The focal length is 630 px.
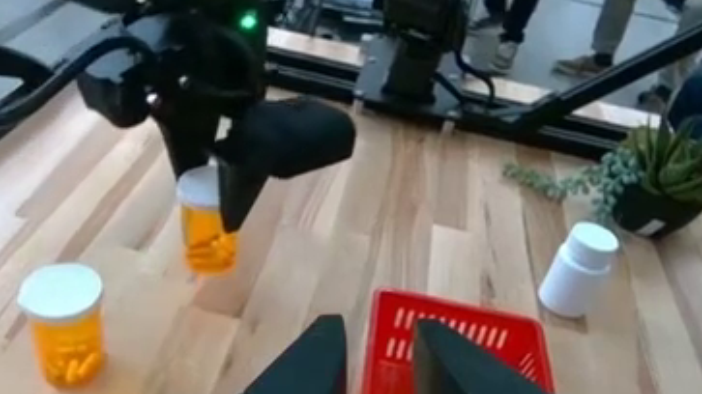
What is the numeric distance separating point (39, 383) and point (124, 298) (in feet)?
0.284

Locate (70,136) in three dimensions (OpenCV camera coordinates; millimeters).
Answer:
(-269, -58, 595)

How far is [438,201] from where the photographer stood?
2.030 feet

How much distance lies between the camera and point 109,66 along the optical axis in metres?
0.312

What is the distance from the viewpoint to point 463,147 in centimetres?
72.0

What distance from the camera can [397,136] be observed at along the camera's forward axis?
71.4cm

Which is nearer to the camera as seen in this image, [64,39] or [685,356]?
[685,356]

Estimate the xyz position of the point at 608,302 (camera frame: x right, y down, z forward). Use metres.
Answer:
(0.219, 0.090, 0.536)

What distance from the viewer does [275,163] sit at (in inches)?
12.78

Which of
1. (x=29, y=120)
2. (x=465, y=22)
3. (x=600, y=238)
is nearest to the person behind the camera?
(x=600, y=238)

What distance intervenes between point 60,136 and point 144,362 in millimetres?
293

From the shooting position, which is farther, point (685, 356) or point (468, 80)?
point (468, 80)

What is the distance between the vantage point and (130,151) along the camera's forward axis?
0.593 metres

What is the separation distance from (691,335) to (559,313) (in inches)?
4.49

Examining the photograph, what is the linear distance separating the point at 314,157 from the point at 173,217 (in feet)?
0.771

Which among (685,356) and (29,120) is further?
(29,120)

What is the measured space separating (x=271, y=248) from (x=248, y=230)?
2.9cm

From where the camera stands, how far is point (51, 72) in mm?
634

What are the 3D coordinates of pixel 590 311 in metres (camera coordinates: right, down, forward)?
(0.199, 0.096, 0.522)

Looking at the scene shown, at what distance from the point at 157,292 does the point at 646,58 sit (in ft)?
1.803

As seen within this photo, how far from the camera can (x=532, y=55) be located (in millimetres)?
3233

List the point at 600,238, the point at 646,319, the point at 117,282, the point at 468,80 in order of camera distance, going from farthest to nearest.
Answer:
the point at 468,80
the point at 646,319
the point at 600,238
the point at 117,282

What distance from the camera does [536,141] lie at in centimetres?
74.9
